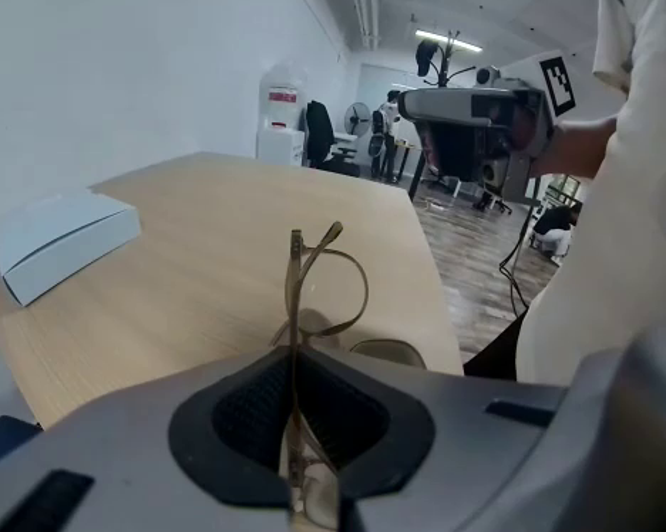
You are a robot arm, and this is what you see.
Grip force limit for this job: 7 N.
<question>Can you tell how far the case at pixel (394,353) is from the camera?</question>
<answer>0.199 m</answer>
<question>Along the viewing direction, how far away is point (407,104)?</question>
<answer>0.155 m</answer>
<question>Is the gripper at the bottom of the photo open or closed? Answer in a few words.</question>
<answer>Closed on the glasses</answer>
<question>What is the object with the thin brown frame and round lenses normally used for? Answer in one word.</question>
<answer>Seeing</answer>
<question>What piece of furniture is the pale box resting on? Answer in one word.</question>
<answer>Table</answer>
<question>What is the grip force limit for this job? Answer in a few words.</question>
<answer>7 N</answer>
